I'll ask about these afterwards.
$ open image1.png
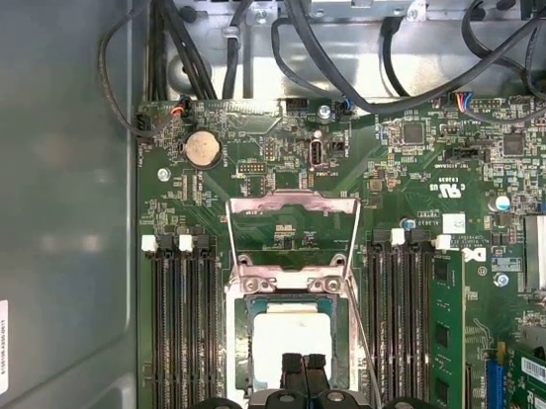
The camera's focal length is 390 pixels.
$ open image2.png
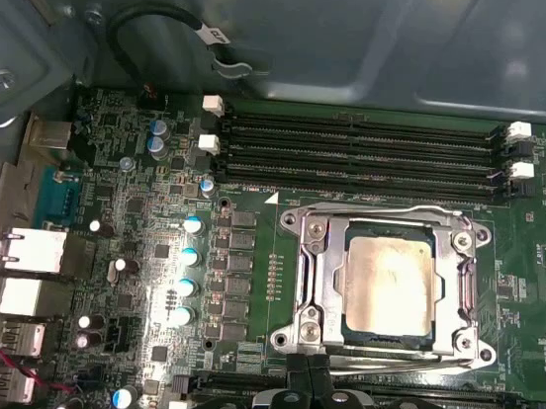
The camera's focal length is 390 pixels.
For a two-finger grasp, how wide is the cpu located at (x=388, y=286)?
4.0 centimetres

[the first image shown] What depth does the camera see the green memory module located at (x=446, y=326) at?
20.2 centimetres

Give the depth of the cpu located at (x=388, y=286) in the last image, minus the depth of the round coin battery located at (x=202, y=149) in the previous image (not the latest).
-4.9 centimetres

